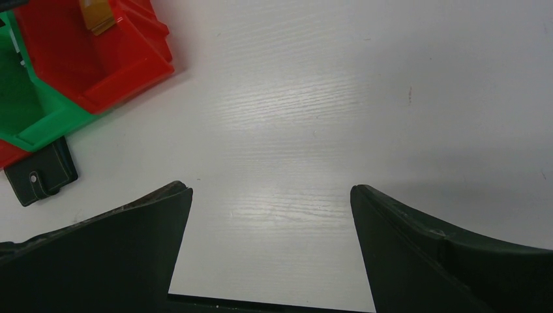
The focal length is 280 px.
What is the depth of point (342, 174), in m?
0.28
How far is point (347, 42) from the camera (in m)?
0.27
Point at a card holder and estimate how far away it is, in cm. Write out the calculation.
Position in the image: (40, 173)
Endpoints: (33, 153), (55, 193)
Size in pixels = √((55 − 33)² + (193 − 153)²) = 46 px
Physical size ≈ 6.3 cm
Depth = focal length × physical size ÷ size in pixels = 280 × 6.3 ÷ 46 = 38.3 cm
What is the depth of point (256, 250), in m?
0.31
